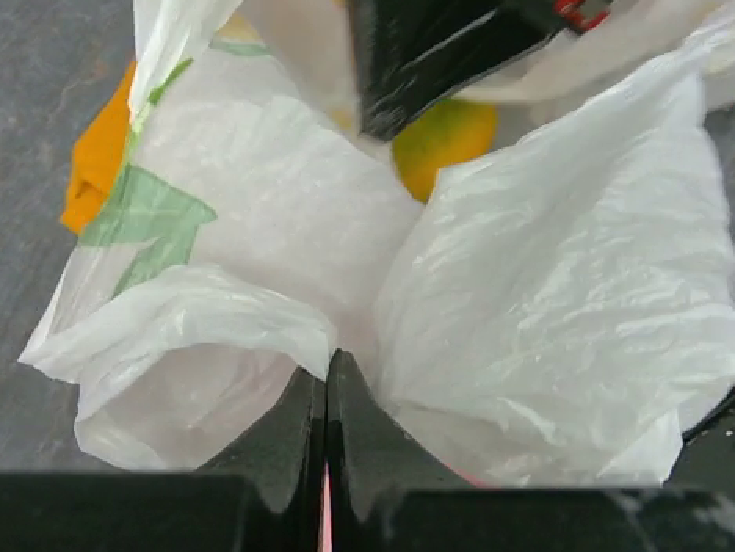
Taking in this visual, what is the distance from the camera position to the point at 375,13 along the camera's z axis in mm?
186

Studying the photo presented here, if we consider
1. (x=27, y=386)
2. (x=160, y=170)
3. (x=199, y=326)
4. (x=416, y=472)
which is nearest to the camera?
(x=416, y=472)

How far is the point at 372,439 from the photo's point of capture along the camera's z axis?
93 mm

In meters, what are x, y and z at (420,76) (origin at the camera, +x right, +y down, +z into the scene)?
(0.018, -0.069, 0.214)

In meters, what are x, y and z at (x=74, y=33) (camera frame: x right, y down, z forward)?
(-0.235, -0.194, 0.481)

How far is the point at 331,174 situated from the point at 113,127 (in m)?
0.33

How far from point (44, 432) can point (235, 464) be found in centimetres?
42.1

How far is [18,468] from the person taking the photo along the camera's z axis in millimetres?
430

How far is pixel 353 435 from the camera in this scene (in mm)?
94

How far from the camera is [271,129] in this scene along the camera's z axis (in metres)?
0.19

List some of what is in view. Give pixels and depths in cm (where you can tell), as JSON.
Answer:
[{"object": "orange cloth", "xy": [99, 146], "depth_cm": 44.7}, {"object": "yellow-green mango", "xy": [444, 146]}]

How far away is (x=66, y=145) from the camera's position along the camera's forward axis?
1.529ft

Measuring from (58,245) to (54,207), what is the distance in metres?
0.03

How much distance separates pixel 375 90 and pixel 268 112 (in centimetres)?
4.4

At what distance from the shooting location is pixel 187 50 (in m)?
0.19

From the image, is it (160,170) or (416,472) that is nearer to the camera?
(416,472)

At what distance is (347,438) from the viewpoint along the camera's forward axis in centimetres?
9.3

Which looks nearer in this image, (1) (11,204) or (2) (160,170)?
(2) (160,170)
